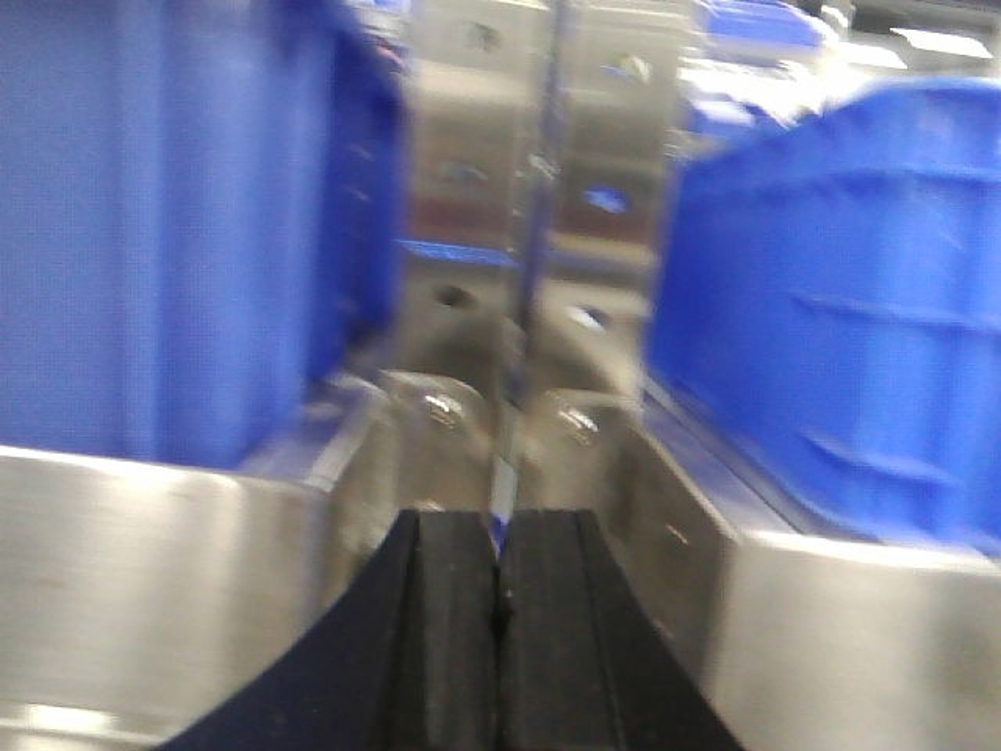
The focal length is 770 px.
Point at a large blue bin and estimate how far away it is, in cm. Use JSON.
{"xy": [829, 321], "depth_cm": 30.7}
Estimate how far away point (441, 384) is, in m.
0.32
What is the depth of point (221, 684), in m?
0.22
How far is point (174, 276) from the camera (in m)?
0.23
